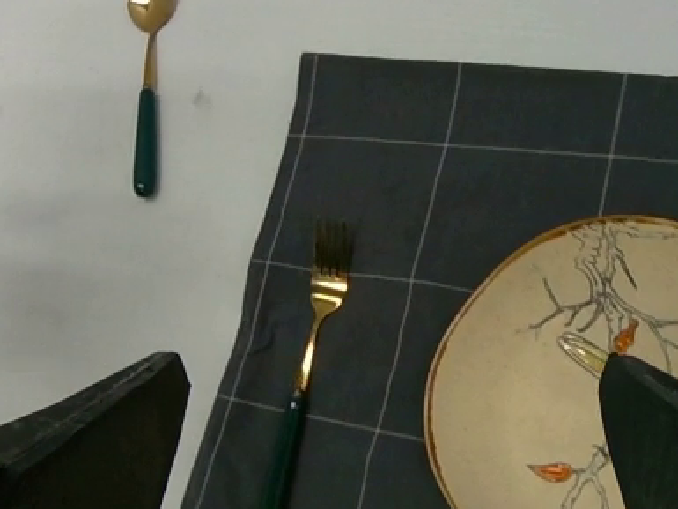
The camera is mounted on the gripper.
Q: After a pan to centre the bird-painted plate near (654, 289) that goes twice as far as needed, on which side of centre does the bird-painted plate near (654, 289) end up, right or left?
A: left
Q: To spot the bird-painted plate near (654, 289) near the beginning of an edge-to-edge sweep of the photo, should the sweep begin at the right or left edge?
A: right
